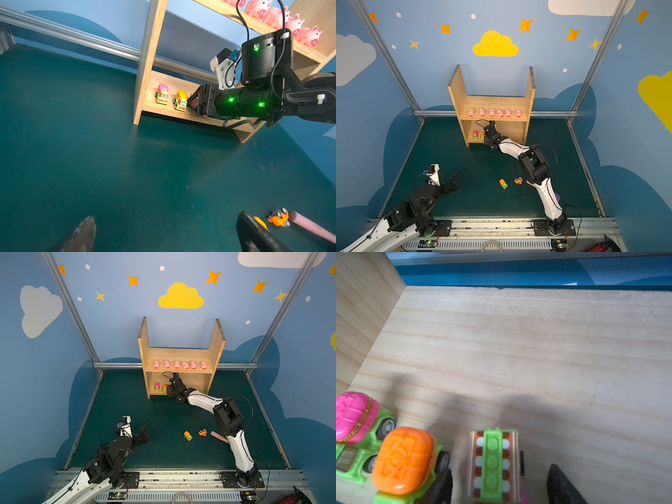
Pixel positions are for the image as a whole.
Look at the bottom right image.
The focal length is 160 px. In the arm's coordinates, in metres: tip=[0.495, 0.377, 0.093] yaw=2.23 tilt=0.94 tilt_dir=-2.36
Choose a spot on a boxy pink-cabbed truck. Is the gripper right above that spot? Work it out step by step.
Boxy pink-cabbed truck: pixel (492, 463)
Where the gripper would land: (494, 475)
Offset right in the picture ≈ 0.003 m
Offset up in the picture ≈ 0.006 m
Picture right, in the arm's axes = (cos(yaw), sin(yaw)) = (cos(2.23), sin(2.23)) = (-0.612, 0.790)
Picture up, in the arm's axes = (-sin(yaw), cos(yaw)) = (-0.790, -0.612)
Move = offset right × picture right + offset up × picture up = 0.003 × (-0.612, 0.790) + 0.006 × (-0.790, -0.612) = (-0.007, -0.001) m
Goal = tip + move = (0.495, 0.377) + (-0.007, -0.001) = (0.488, 0.376) m
Length of the move = √((-0.007)² + (-0.001)²) = 0.007 m
Lined up (within 0.02 m)? 0.007 < 0.02, so yes
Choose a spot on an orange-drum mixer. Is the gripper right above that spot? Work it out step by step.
Orange-drum mixer: pixel (402, 459)
Where the gripper would land: (494, 475)
Offset right in the picture ≈ -0.041 m
Offset up in the picture ≈ 0.008 m
Picture right, in the arm's axes = (cos(yaw), sin(yaw)) = (cos(2.23), sin(2.23)) = (-0.612, 0.790)
Picture up, in the arm's axes = (-sin(yaw), cos(yaw)) = (-0.790, -0.612)
Move = offset right × picture right + offset up × picture up = -0.041 × (-0.612, 0.790) + 0.008 × (-0.790, -0.612) = (0.019, -0.037) m
Goal = tip + move = (0.495, 0.377) + (0.019, -0.037) = (0.514, 0.340) m
Length of the move = √(0.019² + (-0.037)²) = 0.042 m
Lined up (within 0.02 m)? 0.042 ≥ 0.02, so no
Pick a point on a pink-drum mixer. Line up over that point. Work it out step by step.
Pink-drum mixer: pixel (345, 416)
Where the gripper would land: (494, 475)
Offset right in the picture ≈ -0.086 m
Offset up in the picture ≈ 0.030 m
Picture right, in the arm's axes = (cos(yaw), sin(yaw)) = (cos(2.23), sin(2.23)) = (-0.612, 0.790)
Picture up, in the arm's axes = (-sin(yaw), cos(yaw)) = (-0.790, -0.612)
Move = offset right × picture right + offset up × picture up = -0.086 × (-0.612, 0.790) + 0.030 × (-0.790, -0.612) = (0.029, -0.086) m
Goal = tip + move = (0.495, 0.377) + (0.029, -0.086) = (0.524, 0.291) m
Length of the move = √(0.029² + (-0.086)²) = 0.091 m
Already lined up (within 0.02 m)? 0.091 ≥ 0.02, so no
